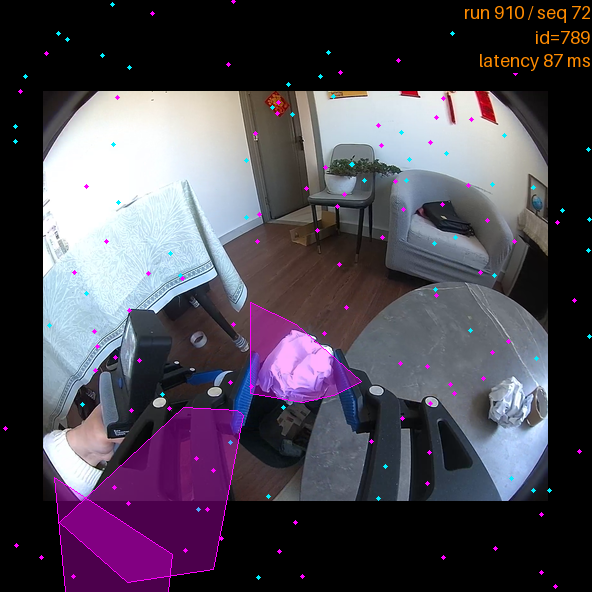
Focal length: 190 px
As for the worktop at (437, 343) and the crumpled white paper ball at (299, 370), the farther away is the worktop.
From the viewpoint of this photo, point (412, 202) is 81.1 centimeters away.
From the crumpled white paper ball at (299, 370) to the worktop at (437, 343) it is 17.7 centimeters.
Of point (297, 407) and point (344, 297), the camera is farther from point (344, 297).
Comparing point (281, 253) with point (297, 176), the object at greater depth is point (297, 176).
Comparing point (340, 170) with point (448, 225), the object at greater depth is point (340, 170).
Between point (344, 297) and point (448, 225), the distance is 74.4 centimeters.
